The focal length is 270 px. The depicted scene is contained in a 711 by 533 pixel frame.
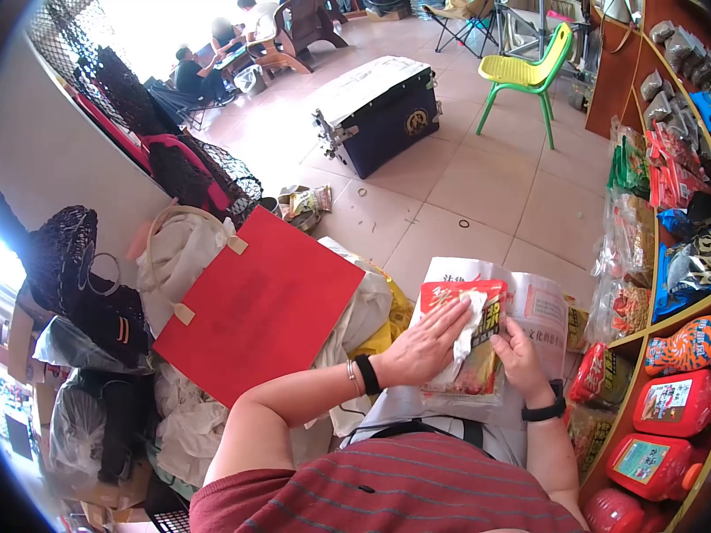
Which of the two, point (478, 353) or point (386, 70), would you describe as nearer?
point (478, 353)

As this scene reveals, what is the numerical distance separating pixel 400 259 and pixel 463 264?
565 mm

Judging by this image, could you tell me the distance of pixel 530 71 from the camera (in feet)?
2.65

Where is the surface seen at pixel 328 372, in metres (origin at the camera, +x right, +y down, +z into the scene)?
(-0.040, 0.157, 0.382)

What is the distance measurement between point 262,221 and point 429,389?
580 millimetres

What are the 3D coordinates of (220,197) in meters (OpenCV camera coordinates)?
(-0.439, -0.218, 0.787)

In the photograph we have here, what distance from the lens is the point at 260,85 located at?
2096 millimetres

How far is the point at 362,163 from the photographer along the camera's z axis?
1.17 meters

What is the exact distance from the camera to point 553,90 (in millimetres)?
1070

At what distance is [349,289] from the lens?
2.328 ft

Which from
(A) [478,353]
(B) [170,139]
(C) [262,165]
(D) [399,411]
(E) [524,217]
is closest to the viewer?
(A) [478,353]

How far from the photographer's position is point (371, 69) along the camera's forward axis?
3.352 ft

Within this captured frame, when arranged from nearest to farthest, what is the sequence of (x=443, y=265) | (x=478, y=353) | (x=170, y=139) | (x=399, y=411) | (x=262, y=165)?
(x=478, y=353) < (x=399, y=411) < (x=443, y=265) < (x=170, y=139) < (x=262, y=165)

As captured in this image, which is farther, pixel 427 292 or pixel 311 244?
pixel 311 244

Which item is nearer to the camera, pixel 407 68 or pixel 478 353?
pixel 478 353

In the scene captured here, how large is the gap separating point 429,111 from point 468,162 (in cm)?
30.7

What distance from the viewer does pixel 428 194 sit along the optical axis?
3.620 ft

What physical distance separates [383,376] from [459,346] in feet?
0.39

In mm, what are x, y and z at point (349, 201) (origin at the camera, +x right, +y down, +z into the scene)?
(-27, -292, 1216)

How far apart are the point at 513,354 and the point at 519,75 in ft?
3.85

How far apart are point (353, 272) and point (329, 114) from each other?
666 millimetres

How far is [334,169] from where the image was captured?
135.7cm

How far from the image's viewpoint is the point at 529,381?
302 mm
